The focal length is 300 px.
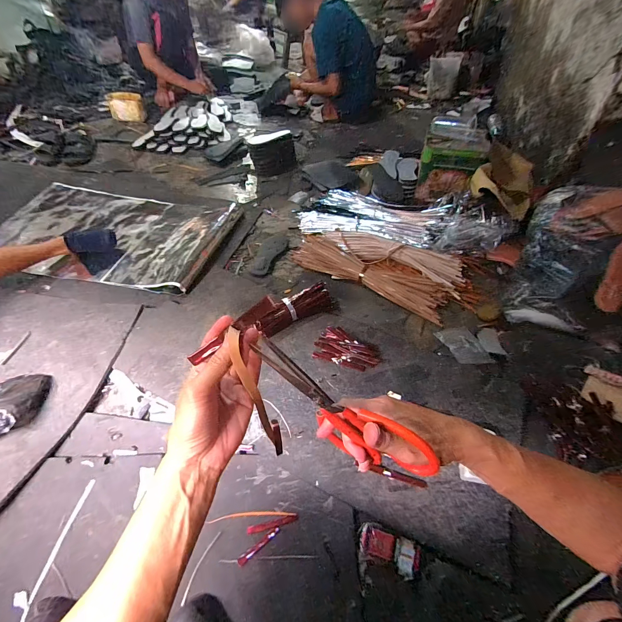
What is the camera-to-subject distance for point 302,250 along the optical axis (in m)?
1.06

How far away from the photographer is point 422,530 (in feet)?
1.94

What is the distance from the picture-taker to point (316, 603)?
544 millimetres

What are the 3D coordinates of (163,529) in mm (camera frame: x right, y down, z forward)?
(-122, 181, 247)

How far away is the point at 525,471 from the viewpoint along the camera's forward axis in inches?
11.83

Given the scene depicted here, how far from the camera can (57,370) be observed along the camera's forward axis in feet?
2.78

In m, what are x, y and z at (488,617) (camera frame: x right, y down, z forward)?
(0.306, 0.527, 0.514)

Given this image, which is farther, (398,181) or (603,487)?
(398,181)

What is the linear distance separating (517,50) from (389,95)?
769 millimetres

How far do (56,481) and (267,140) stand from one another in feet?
4.83

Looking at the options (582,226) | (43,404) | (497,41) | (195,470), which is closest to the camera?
(195,470)

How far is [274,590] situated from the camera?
1.812 ft

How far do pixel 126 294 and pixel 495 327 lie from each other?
3.815 ft

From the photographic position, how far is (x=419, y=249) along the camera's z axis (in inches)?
38.24

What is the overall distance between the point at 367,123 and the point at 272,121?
59.3 cm

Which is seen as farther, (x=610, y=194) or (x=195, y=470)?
(x=610, y=194)

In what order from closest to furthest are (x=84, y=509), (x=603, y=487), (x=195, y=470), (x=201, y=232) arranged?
(x=195, y=470) < (x=603, y=487) < (x=84, y=509) < (x=201, y=232)

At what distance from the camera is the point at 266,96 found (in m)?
1.96

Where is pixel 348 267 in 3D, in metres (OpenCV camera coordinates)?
(0.129, -0.150, 1.019)

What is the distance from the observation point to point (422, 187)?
4.135 feet

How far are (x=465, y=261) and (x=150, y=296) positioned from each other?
107.4cm

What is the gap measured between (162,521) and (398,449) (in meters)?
0.21

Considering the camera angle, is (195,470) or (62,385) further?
(62,385)
